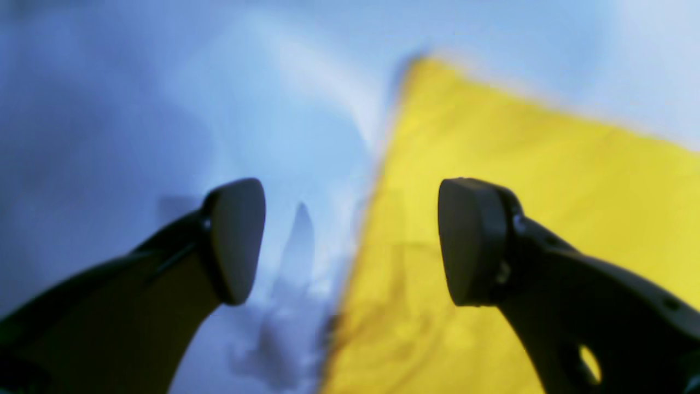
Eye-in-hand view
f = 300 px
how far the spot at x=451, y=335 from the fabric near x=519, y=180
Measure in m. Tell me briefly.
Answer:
The straight-line distance between the spot at x=451, y=335 and the fabric near x=519, y=180 is 0.093 metres.
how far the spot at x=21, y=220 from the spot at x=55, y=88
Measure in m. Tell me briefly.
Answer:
The straight-line distance between the spot at x=21, y=220 and the spot at x=55, y=88 is 0.086 metres.
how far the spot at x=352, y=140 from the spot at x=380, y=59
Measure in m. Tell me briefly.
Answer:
The straight-line distance between the spot at x=352, y=140 and the spot at x=380, y=59 is 0.049 metres.
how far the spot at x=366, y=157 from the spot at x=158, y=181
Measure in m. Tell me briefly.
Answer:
The straight-line distance between the spot at x=366, y=157 and the spot at x=158, y=181 is 0.126 metres.
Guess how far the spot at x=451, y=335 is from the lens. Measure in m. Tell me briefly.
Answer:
Measured from the camera, the spot at x=451, y=335 is 0.163 metres away.
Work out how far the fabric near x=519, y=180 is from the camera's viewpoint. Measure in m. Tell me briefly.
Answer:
The z-distance from the camera to the fabric near x=519, y=180 is 0.163 metres.
